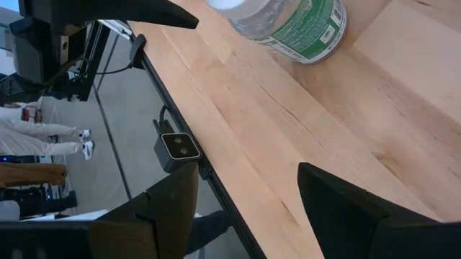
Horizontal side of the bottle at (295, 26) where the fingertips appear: left
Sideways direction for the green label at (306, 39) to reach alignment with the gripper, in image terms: left.
